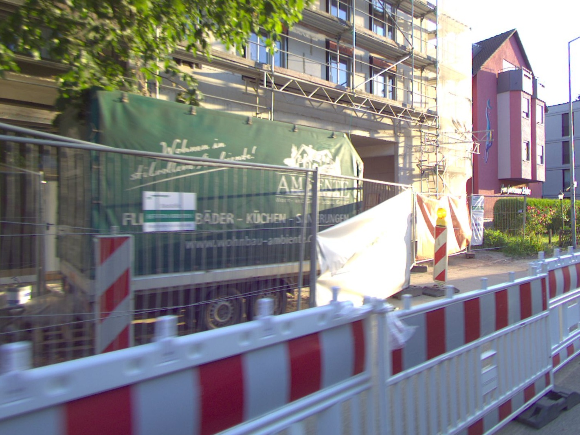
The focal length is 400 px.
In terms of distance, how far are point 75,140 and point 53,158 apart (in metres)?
0.20

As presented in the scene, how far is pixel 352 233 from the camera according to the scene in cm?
533

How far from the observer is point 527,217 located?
1752 centimetres

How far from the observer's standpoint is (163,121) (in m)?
4.33

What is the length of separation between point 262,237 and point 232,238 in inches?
19.7

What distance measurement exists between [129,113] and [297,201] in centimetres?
214

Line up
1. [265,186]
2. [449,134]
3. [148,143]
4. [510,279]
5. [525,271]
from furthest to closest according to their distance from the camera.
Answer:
1. [449,134]
2. [525,271]
3. [510,279]
4. [265,186]
5. [148,143]

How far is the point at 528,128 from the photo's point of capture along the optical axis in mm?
25937

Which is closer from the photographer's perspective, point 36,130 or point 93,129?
point 36,130

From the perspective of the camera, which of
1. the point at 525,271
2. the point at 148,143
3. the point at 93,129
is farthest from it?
the point at 525,271

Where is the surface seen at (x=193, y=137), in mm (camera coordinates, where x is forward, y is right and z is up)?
(4499, -1056, 849)

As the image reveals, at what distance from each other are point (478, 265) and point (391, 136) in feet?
20.6

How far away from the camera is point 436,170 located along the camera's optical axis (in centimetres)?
1539

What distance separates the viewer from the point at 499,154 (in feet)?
85.5

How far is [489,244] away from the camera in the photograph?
14.2 meters

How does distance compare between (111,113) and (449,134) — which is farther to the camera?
(449,134)

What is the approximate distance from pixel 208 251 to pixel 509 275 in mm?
7841

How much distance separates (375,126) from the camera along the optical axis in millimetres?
14863

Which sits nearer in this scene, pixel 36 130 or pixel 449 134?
pixel 36 130

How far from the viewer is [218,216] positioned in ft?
15.4

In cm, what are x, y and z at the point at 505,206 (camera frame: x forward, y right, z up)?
(2087, 1140, 54)

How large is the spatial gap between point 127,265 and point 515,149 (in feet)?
89.6

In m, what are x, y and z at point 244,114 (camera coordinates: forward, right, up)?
(4.93, -0.55, 1.20)
